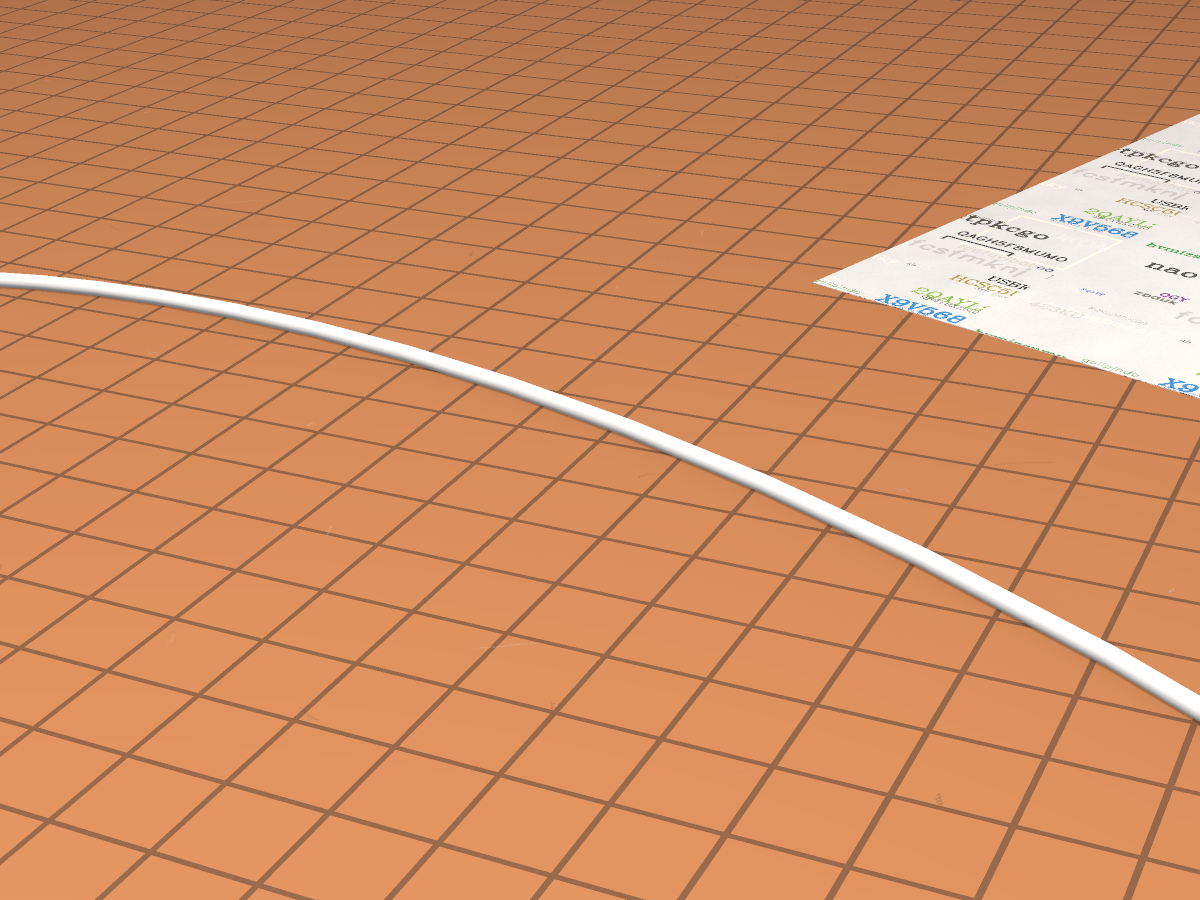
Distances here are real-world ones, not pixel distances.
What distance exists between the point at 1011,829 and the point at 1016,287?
0.832 ft

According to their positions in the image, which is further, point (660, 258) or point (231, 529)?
point (660, 258)

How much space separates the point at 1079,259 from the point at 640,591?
0.747ft

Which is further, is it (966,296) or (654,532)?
(966,296)

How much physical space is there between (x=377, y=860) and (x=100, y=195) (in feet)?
1.245

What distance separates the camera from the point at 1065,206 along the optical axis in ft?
2.048

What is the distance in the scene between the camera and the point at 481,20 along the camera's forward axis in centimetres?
86.1

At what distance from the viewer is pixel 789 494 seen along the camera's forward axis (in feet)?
1.463

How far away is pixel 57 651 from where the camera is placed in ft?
1.315

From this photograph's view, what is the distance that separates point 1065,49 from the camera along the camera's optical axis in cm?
79.3

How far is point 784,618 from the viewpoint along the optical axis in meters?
0.405

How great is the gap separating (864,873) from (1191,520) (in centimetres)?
14.7

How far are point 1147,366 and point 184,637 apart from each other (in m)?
0.255

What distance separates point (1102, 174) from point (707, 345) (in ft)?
0.622

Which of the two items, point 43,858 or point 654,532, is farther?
point 654,532

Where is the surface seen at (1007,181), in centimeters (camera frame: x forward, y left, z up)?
(64.8, -13.2, 8.7)

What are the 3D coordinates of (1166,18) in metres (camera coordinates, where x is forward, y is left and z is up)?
(0.833, -0.235, 0.179)

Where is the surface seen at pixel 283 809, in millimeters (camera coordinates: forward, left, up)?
(351, 55, -63)

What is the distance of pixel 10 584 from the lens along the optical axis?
426 millimetres

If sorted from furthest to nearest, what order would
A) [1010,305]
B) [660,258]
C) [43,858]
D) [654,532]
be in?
[660,258], [1010,305], [654,532], [43,858]

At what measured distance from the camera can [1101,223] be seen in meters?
0.609

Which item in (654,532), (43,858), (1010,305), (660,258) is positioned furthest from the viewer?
(660,258)

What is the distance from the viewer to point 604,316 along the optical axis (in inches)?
21.78
